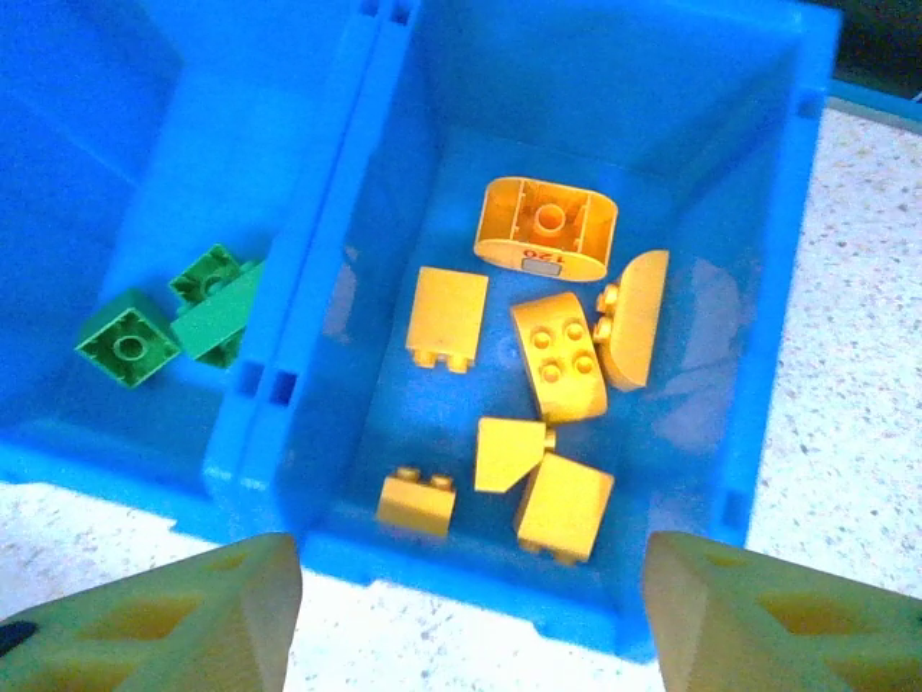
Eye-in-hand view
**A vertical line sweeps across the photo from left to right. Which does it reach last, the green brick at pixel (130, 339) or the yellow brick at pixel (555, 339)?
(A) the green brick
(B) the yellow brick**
B

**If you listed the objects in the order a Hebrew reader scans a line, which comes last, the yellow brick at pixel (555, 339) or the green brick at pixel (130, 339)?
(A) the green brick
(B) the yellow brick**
A

